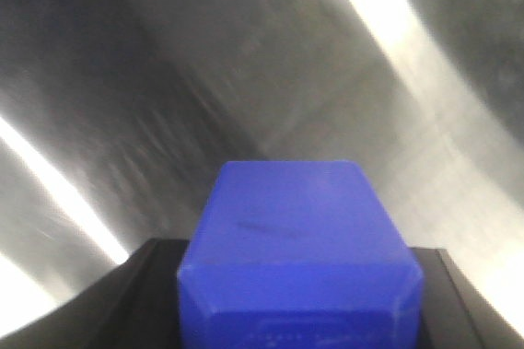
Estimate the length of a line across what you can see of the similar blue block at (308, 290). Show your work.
Physical span ≈ 4.2 cm
Edge pixels: (180, 290), (420, 290)
Span in the image = 420 - 180 = 240 px
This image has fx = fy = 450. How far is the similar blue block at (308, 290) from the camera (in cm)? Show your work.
Depth = focal length · physical span / span in the image = 450 · 4.2 / 240 = 7.9 cm
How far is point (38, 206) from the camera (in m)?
0.232
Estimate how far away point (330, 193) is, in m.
0.110
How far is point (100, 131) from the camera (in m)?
0.241
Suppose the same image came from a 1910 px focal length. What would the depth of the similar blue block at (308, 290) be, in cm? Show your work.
Depth = focal length · physical span / span in the image = 1910 · 4.2 / 240 = 33.4 cm
